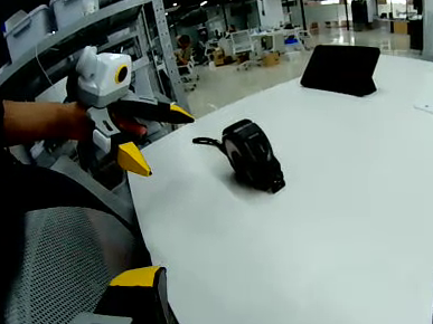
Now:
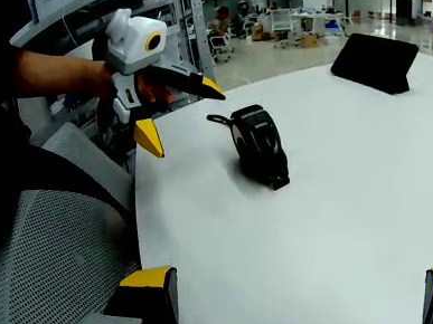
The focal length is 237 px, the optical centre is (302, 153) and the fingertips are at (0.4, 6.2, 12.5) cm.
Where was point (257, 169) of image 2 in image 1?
[254, 176]
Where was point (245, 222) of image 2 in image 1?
[246, 229]
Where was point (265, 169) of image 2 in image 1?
[261, 176]
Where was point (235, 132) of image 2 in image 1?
[228, 146]
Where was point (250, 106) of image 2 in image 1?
[239, 121]
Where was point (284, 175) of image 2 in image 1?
[280, 179]
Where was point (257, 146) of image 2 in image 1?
[253, 155]
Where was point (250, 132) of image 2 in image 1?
[244, 143]
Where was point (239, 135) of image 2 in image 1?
[234, 148]
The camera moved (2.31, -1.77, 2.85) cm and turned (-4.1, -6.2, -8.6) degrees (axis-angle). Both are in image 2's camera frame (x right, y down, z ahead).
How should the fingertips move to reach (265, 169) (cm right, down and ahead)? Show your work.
Match in image 1: (261, 176)
Lens distortion: small
With the camera's turn undone = (261, 176) rotated by (4.1, 6.2, 8.6) degrees = (285, 154)
Disparity in x = 285 - 265 = 20 px
Pixels from centre = 285 - 302 = -17 px
Depth = (focal length * move right - pixels from centre * move ahead) / disparity = (237 * 2.31 - (-17) * 2.85) / 20 = (547.47 - (-48.45)) / 20 = 595.92 / 20 = 29.8 cm
Right of the camera = (x - centre x) * depth / focal length = (265 - 302) * 29.8 / 237 = -4.7 cm
Down from the camera = (y - centre y) * depth / focal length = (169 - 153) * 29.8 / 237 = 2.0 cm
Offset = (right, down, depth) - fingertips = (-4.7, 2.0, 29.8) - (0.4, 6.2, 12.5) = (-5.1, -4.2, 17.3) cm
If I closed now, would that point be between the fingertips? no
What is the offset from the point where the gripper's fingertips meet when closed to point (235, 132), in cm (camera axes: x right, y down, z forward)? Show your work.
Match in image 1: (228, 146)
Lens distortion: small
With the camera's turn undone = (228, 146) rotated by (4.1, 6.2, 8.6) degrees = (258, 121)
Disparity in x = 258 - 235 = 23 px
Pixels from centre = 258 - 302 = -44 px
Depth = (focal length * move right - pixels from centre * move ahead) / disparity = (237 * 2.31 - (-44) * 2.85) / 23 = (547.47 - (-125.4)) / 23 = 672.87 / 23 = 29.3 cm
Right of the camera: about -8.4 cm
Down from the camera: about -2.7 cm
Offset = (right, down, depth) - fingertips = (-8.4, -2.7, 29.3) - (0.4, 6.2, 12.5) = (-8.8, -8.9, 16.8) cm
If I closed now, would that point be between the fingertips? no
